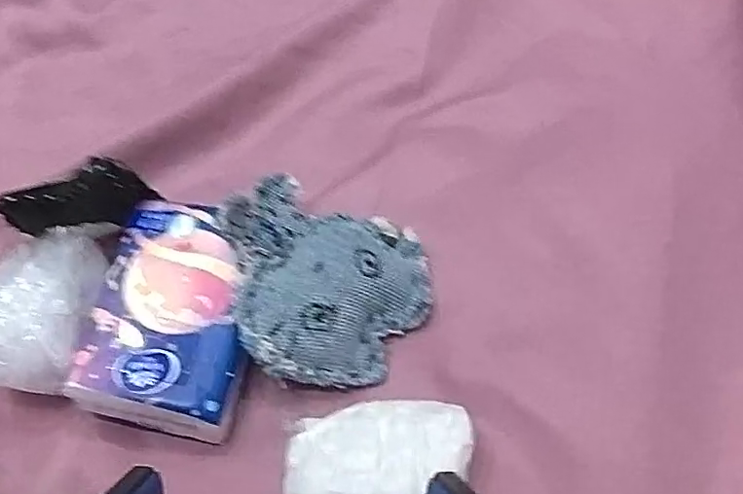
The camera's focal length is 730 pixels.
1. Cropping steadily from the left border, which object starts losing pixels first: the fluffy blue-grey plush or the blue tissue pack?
the blue tissue pack
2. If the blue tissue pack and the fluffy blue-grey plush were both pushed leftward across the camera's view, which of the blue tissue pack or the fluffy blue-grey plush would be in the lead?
the blue tissue pack
